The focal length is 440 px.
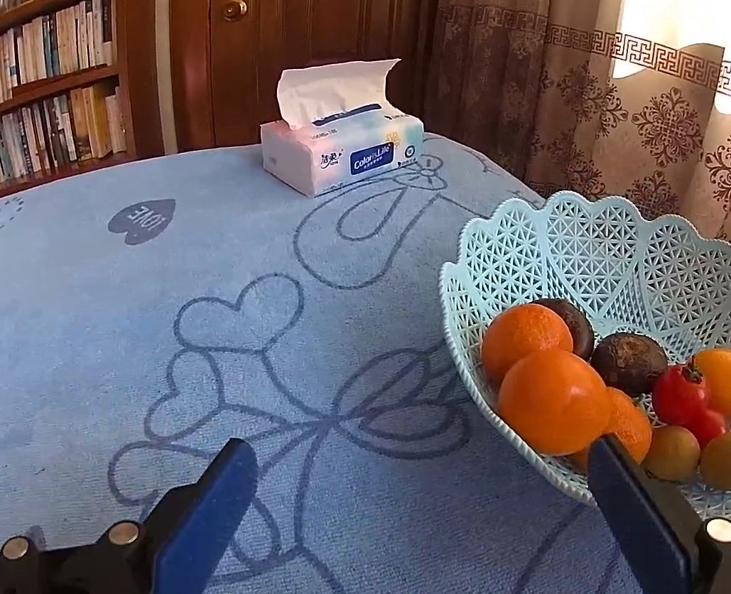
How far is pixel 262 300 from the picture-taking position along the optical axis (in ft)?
0.81

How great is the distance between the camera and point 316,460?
168 mm

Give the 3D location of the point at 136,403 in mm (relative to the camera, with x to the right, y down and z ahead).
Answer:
(-112, 49, 186)

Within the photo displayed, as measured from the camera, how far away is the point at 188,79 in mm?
1138

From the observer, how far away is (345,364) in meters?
0.21

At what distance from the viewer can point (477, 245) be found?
217 mm

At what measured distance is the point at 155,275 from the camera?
263mm

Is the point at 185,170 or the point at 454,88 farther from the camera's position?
the point at 454,88

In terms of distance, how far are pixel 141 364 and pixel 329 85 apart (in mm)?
280

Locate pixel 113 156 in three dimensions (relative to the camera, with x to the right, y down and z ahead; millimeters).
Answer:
(-721, -396, 1040)

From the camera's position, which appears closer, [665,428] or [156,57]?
[665,428]

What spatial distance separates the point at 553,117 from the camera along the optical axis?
89.2 centimetres

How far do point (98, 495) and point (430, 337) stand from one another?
18.0cm

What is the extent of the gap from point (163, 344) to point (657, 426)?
260 millimetres

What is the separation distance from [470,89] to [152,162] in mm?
757

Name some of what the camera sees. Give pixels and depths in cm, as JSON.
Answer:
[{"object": "blue tablecloth", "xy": [213, 348], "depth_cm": 21.5}]

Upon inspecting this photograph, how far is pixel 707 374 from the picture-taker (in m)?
0.16
